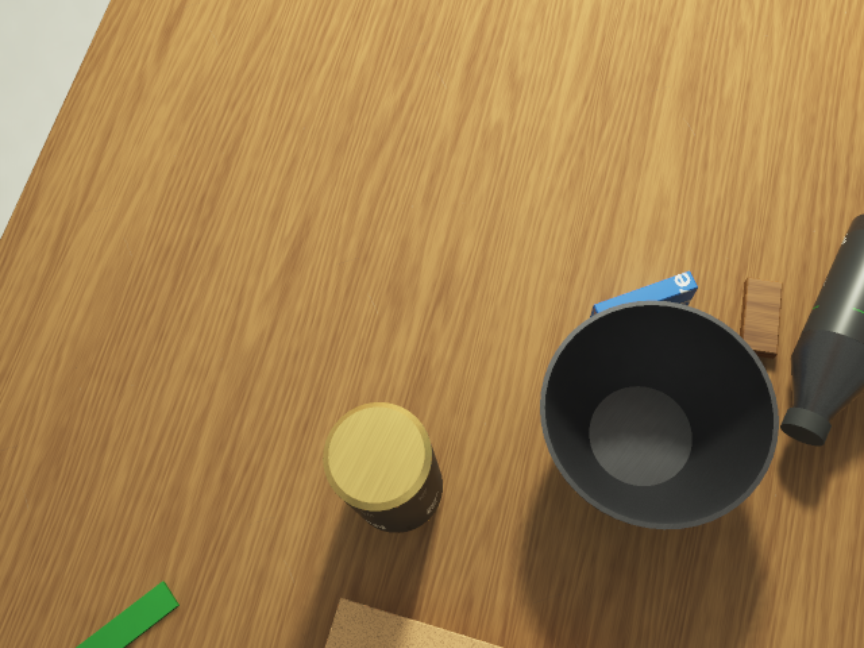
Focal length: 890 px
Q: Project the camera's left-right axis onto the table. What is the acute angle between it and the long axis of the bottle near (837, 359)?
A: Approx. 61 deg.
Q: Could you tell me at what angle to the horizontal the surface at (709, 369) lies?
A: Approx. 63 deg.
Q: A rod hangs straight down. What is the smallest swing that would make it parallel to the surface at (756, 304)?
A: Approx. 90 deg.
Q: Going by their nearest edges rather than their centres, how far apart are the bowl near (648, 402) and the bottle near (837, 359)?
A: Approx. 3.2 centimeters.
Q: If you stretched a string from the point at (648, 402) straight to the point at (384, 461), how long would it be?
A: Approx. 22.1 centimeters.
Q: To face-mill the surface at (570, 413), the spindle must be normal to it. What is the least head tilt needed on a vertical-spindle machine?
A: Approx. 59 deg.
